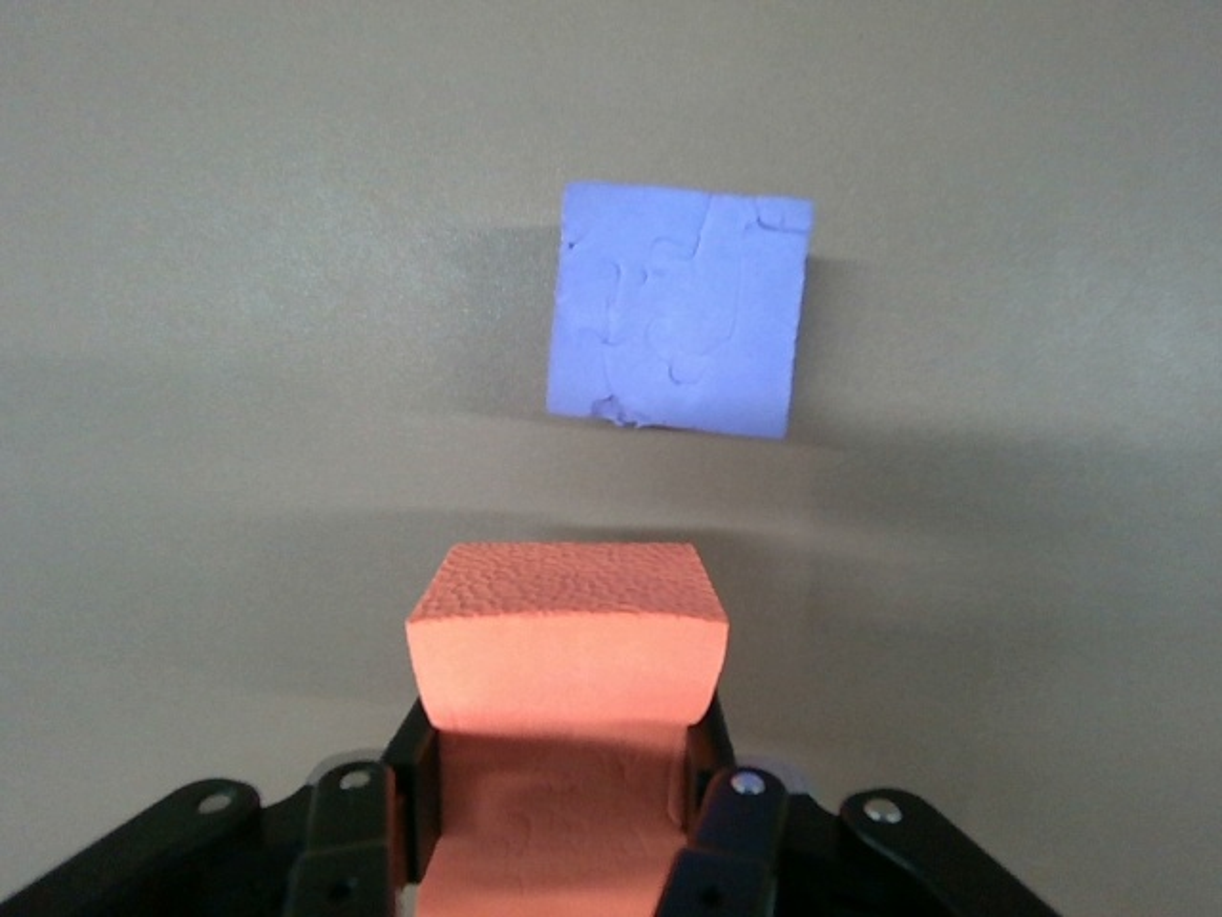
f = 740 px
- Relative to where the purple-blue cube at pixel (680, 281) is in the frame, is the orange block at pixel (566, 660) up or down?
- down
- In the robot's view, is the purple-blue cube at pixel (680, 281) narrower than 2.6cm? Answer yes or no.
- no
